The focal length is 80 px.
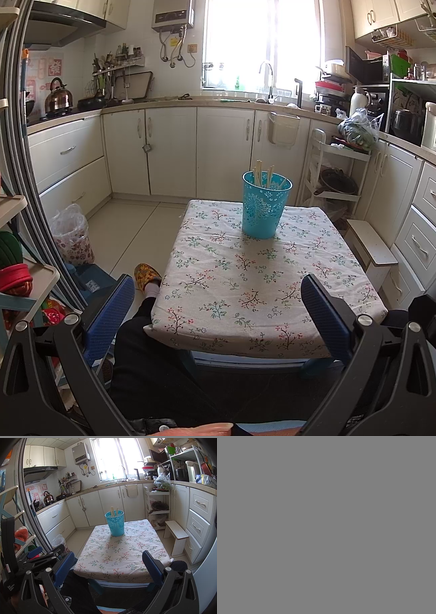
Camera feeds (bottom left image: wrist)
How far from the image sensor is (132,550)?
43.9 centimetres

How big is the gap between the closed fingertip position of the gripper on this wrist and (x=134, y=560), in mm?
300

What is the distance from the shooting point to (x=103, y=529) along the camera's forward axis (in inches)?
28.56

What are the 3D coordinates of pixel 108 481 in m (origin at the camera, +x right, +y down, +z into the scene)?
(-0.020, -1.045, 1.629)

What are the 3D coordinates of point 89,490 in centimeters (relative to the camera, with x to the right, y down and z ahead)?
(-32.2, -65.9, 129.1)

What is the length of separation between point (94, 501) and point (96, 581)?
123.7cm

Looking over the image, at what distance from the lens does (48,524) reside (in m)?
1.08

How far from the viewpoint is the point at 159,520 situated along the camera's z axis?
1091mm

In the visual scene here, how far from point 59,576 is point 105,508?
1.41m

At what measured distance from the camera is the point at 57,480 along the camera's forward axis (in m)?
1.58

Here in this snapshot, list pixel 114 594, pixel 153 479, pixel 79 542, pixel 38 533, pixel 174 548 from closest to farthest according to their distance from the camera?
pixel 38 533
pixel 114 594
pixel 174 548
pixel 153 479
pixel 79 542

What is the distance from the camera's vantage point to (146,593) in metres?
0.49

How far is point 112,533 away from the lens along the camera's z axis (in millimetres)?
607

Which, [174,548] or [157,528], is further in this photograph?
[157,528]

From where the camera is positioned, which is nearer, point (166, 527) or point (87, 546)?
point (87, 546)

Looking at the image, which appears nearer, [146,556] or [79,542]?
[146,556]

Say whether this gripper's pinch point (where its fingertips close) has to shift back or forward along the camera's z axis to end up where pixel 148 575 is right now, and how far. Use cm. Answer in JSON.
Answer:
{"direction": "forward", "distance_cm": 15.5}

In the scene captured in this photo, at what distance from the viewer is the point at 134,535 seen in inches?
22.03

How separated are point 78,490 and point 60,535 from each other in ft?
3.82

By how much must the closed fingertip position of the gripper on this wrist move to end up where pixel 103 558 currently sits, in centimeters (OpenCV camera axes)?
(-3.1, 12.6, 30.5)

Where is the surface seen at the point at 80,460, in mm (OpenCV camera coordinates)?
(-624, -1479, 1275)

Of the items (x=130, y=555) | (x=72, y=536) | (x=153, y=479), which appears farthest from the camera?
(x=72, y=536)

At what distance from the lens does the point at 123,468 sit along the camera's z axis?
4.606 feet

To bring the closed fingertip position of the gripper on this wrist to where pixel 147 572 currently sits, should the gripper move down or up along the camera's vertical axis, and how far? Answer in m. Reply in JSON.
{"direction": "down", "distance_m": 0.148}

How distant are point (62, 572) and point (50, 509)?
1.44 m

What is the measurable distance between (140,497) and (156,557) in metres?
1.09

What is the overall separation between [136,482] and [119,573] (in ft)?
4.03
